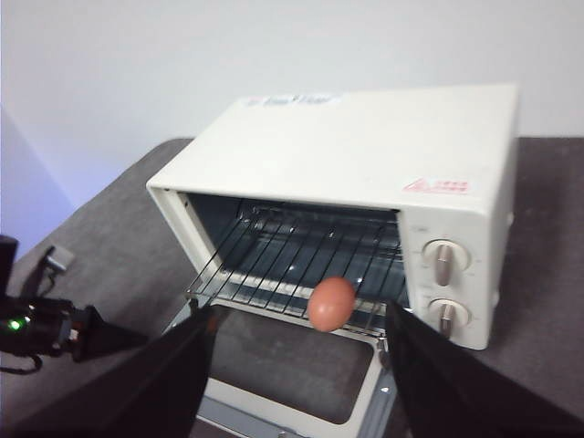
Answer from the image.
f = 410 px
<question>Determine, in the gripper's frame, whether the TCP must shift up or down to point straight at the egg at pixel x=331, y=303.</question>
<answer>Down.</answer>
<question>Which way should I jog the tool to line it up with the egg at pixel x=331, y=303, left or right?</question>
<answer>Right.</answer>
